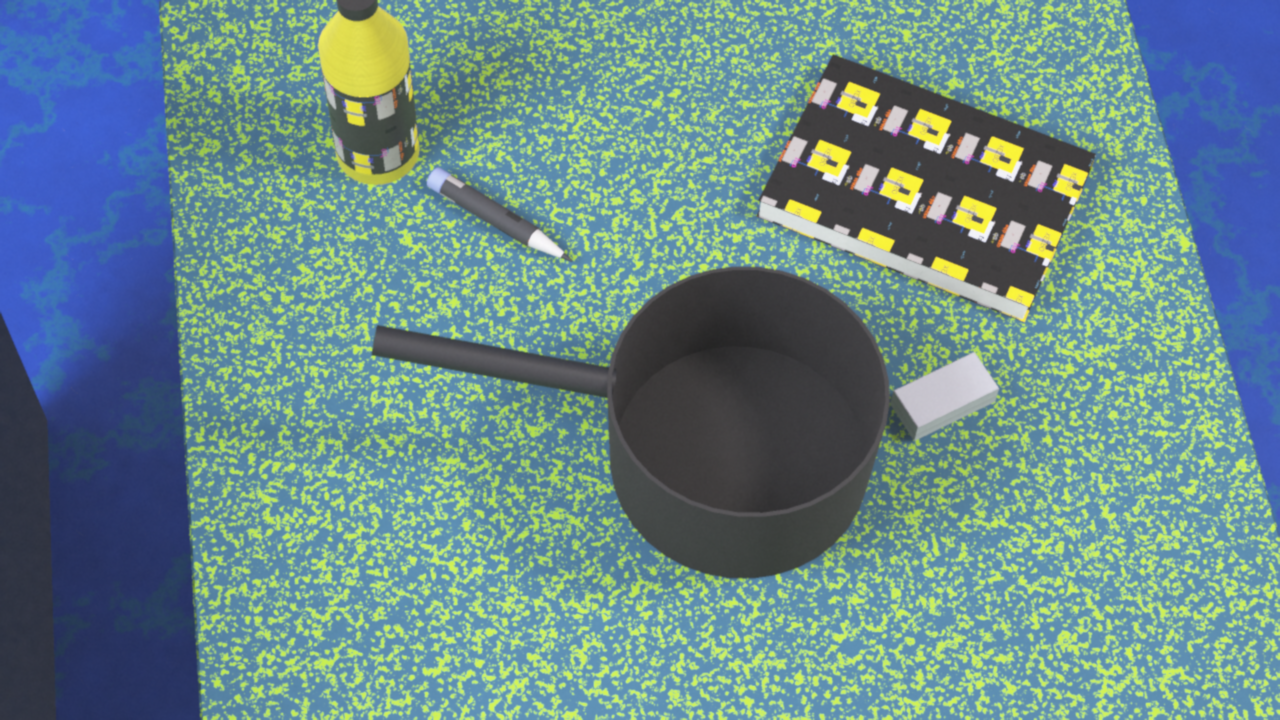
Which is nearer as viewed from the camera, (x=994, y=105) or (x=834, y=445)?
(x=834, y=445)

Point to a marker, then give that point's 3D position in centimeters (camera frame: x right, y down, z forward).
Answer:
(492,212), at (-11.5, -11.5, 191.0)

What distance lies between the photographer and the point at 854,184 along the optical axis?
191.9 cm

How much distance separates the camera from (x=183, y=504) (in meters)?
2.61

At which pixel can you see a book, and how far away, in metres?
(926, 186), 1.920 metres

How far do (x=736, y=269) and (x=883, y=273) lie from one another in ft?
0.59

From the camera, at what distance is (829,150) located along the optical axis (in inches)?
76.14

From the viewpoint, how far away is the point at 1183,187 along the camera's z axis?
9.251 feet

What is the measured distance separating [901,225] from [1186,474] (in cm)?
28.9

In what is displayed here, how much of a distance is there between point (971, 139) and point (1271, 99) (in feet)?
3.49

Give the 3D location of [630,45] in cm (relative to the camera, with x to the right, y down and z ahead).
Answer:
(-0.8, -25.8, 200.8)

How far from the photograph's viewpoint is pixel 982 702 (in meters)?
1.74

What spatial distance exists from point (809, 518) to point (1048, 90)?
1.596ft

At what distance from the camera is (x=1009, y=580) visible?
1789 millimetres

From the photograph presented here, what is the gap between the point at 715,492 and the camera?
5.950 feet

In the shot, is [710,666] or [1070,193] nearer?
[710,666]

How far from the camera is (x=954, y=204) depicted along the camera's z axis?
6.274 feet

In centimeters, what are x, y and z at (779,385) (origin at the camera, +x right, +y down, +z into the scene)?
(10.6, 1.9, 185.7)

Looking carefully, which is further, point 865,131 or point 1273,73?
point 1273,73
